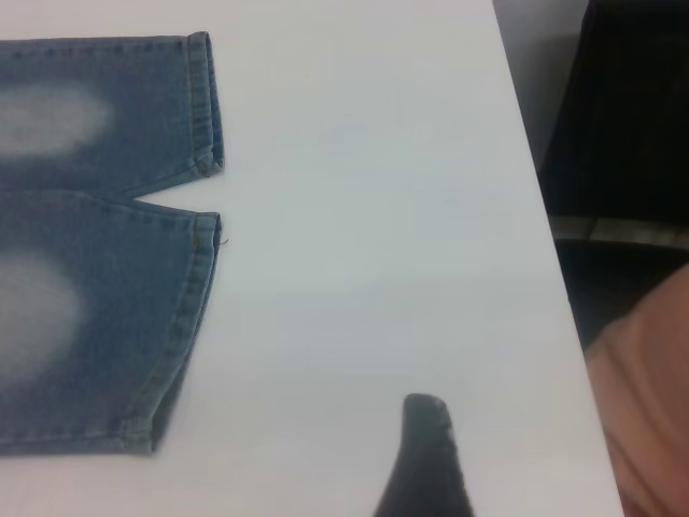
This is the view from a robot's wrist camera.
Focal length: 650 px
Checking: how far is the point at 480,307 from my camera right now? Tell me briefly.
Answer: In camera coordinates, the point at 480,307 has a depth of 17.4 in.
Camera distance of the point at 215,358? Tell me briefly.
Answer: The camera sees the point at 215,358 at a depth of 16.9 in.
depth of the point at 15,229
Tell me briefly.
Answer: The point at 15,229 has a depth from the camera of 19.1 in.
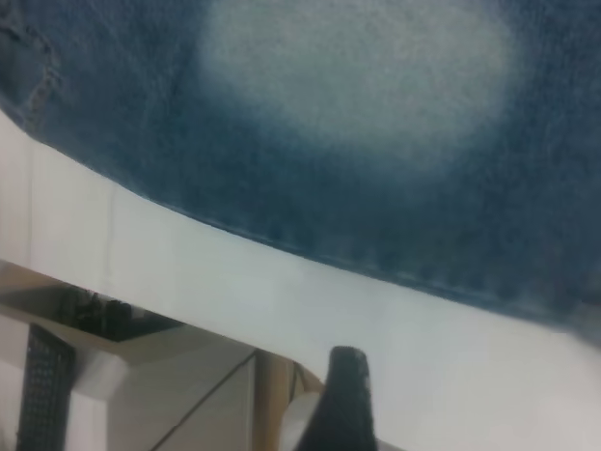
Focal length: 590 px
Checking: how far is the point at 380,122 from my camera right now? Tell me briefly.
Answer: In camera coordinates, the point at 380,122 has a depth of 11.0 in.
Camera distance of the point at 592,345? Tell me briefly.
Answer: The camera sees the point at 592,345 at a depth of 9.2 in.
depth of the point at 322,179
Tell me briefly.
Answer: The point at 322,179 has a depth from the camera of 11.8 in.
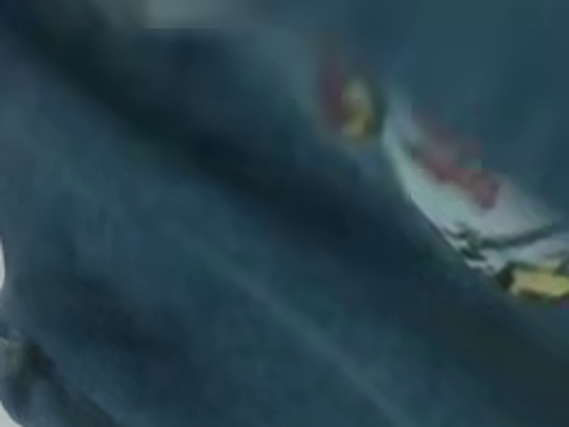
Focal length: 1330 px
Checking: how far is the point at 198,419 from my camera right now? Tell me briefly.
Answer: In camera coordinates, the point at 198,419 has a depth of 12.1 in.
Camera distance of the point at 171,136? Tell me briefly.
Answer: The camera sees the point at 171,136 at a depth of 12.6 in.
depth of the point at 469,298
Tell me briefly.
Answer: The point at 469,298 has a depth from the camera of 11.1 in.
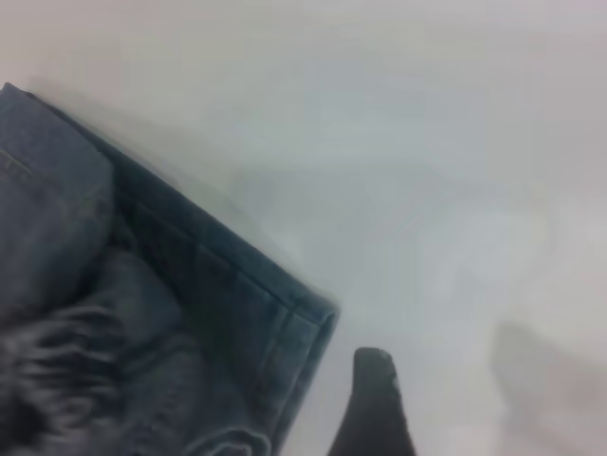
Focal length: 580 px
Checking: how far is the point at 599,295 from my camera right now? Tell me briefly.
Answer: In camera coordinates, the point at 599,295 has a depth of 8.6 in.
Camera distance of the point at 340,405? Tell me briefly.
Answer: The camera sees the point at 340,405 at a depth of 3.9 in.
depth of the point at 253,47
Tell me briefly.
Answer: The point at 253,47 has a depth from the camera of 12.3 in.
